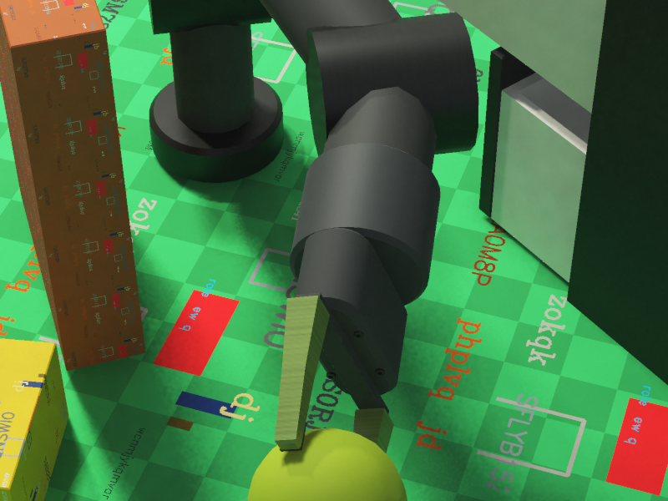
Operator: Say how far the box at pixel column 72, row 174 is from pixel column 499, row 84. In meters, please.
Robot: 0.31m
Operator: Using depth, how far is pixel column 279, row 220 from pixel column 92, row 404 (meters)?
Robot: 0.22m
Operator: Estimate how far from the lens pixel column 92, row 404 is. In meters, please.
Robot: 1.16m
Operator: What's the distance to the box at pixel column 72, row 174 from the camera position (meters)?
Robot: 1.06m
